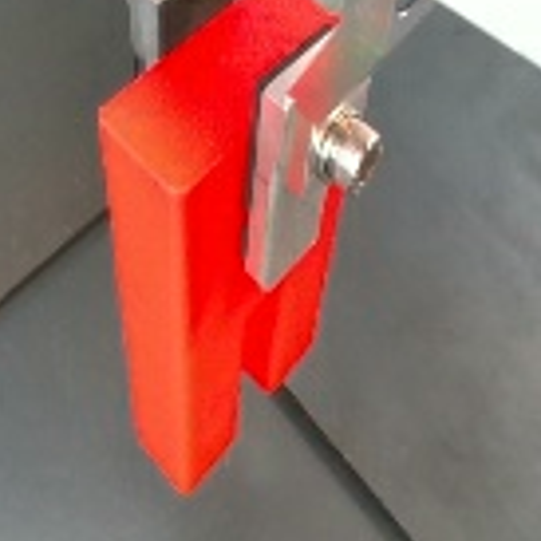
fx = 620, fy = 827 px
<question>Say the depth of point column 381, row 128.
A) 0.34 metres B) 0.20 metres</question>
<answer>A) 0.34 metres</answer>
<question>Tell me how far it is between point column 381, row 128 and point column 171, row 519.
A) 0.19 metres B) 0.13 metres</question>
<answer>A) 0.19 metres</answer>
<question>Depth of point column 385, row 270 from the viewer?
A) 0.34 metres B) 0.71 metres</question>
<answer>A) 0.34 metres</answer>
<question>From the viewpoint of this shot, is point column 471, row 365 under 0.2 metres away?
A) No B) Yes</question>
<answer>A) No</answer>
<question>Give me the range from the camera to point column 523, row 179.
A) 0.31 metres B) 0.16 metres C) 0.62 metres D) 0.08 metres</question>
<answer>A) 0.31 metres</answer>
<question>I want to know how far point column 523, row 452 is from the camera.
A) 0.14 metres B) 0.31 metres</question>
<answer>B) 0.31 metres</answer>
